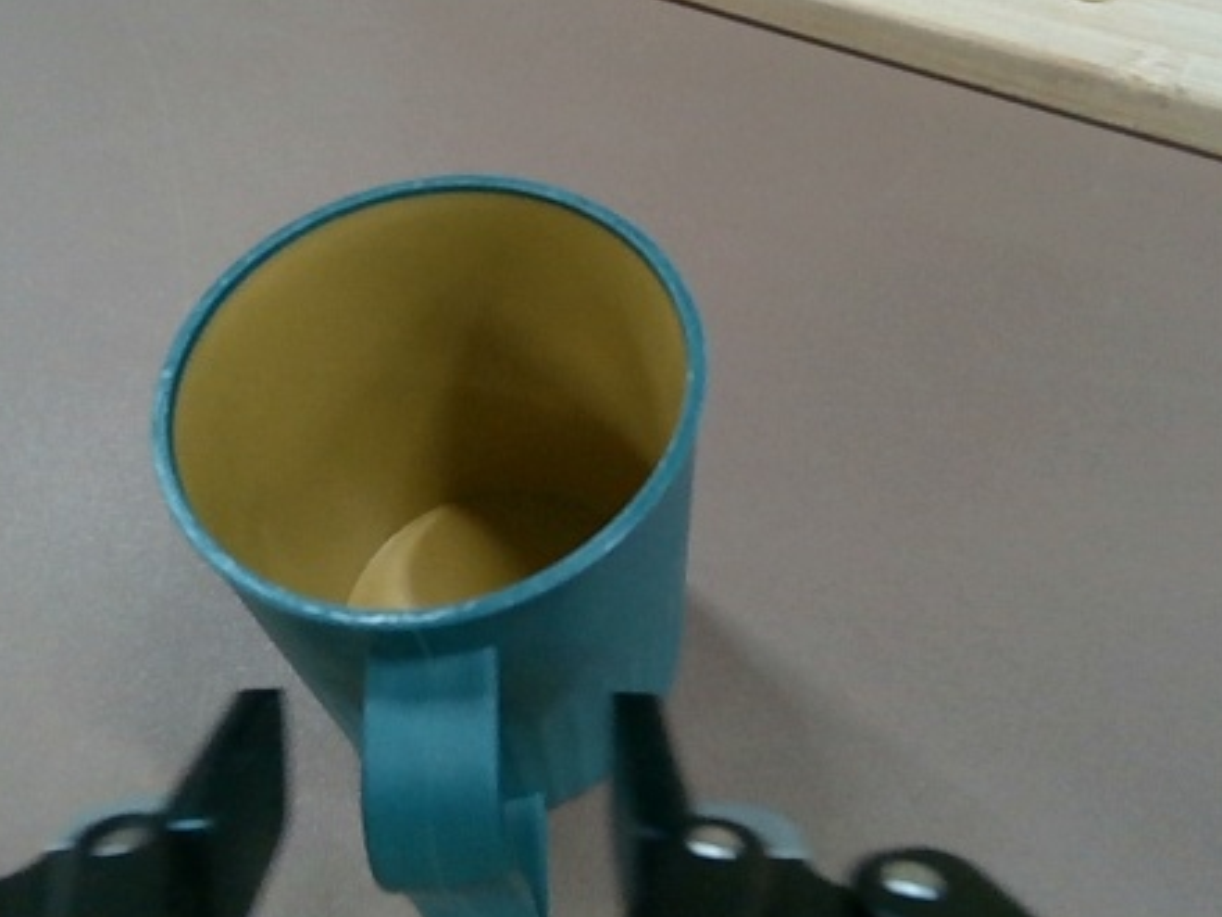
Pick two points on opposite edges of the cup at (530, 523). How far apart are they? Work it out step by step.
True size ≈ 6.5 cm
Edge pixels: (290, 659), (697, 430)
Size in pixels = √((697 - 290)² + (659 - 430)²) = 467 px
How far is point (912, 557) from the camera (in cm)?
23.7
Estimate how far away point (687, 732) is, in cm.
21.9
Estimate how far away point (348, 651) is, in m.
0.142
